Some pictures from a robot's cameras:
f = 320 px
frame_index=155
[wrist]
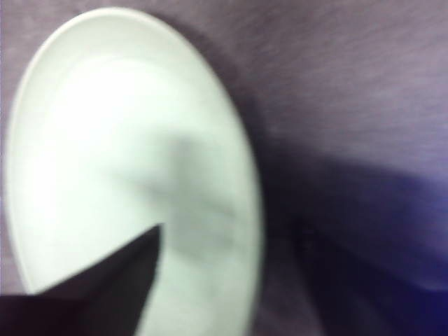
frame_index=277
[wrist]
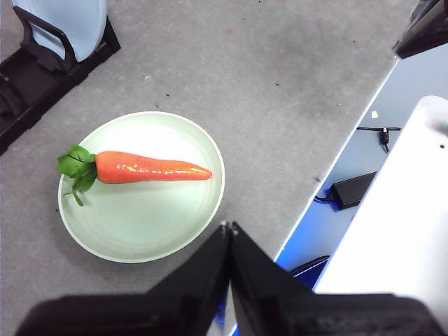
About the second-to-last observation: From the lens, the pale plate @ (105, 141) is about 187mm away.
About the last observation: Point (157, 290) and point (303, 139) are 379mm apart.
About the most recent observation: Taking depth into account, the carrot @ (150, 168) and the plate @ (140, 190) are 33mm apart.
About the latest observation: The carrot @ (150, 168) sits 391mm from the camera.
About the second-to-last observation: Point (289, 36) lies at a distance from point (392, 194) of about 71mm.
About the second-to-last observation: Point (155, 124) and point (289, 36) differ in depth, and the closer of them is point (289, 36).
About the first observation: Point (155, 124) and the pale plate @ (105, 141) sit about 42mm from each other.
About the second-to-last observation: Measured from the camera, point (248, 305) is 141mm away.
